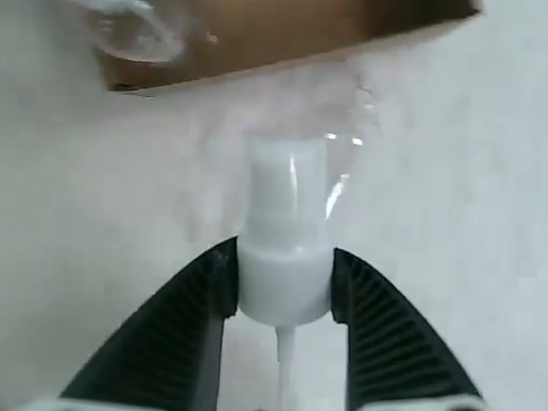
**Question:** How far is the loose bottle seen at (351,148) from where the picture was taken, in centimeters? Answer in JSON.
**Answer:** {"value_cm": 24.6}

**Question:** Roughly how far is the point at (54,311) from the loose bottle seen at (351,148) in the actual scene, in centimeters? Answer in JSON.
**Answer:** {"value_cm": 17.8}

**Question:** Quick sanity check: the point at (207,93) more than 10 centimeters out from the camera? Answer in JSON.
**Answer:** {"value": true}

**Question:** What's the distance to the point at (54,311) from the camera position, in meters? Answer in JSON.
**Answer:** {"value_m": 0.265}

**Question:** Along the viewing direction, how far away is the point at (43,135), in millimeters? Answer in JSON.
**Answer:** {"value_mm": 251}

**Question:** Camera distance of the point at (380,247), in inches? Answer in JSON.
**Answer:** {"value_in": 9.9}

